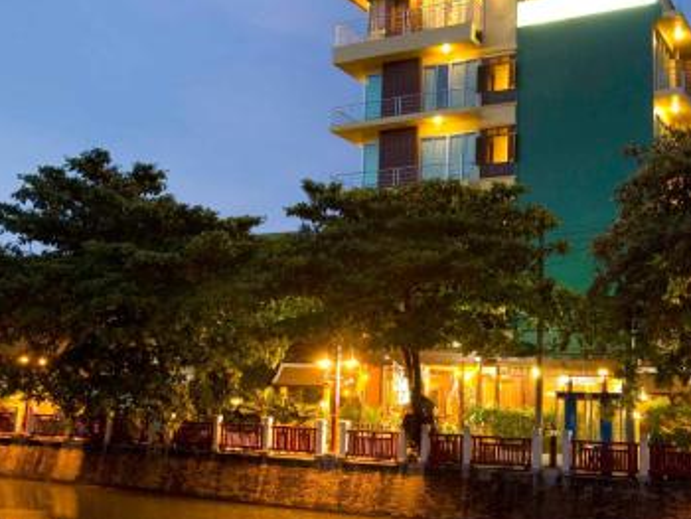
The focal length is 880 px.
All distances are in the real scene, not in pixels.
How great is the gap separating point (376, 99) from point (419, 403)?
47.4 feet

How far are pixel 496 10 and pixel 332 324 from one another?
15.4 metres

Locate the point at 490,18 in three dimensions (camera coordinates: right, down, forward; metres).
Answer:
(4.98, -8.26, 29.96)

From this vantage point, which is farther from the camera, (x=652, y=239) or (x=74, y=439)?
(x=74, y=439)

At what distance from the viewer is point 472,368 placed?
2672cm

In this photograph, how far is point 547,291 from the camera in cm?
1921

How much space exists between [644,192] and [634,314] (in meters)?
2.45

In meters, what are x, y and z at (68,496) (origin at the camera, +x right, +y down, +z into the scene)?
(-6.68, 5.73, 21.65)

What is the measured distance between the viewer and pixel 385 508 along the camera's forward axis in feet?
62.9

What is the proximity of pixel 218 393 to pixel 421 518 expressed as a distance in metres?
6.91

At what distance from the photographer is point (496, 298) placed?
18.9m

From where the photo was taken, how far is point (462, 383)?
25963mm

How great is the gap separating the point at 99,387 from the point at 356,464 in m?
7.12

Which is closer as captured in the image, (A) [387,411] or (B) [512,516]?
(B) [512,516]

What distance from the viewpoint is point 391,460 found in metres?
19.4

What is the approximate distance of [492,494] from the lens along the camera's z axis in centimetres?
1803

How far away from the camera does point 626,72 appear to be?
27.1 meters

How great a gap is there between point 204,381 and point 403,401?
8.52 meters

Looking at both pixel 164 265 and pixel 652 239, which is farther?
pixel 164 265

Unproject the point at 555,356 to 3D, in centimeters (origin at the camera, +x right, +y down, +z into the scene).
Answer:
(607, 279, 2505)

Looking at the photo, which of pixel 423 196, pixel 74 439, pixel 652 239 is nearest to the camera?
pixel 652 239

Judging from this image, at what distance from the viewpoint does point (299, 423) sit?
22534 millimetres

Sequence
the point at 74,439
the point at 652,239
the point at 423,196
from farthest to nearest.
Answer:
the point at 74,439 → the point at 423,196 → the point at 652,239
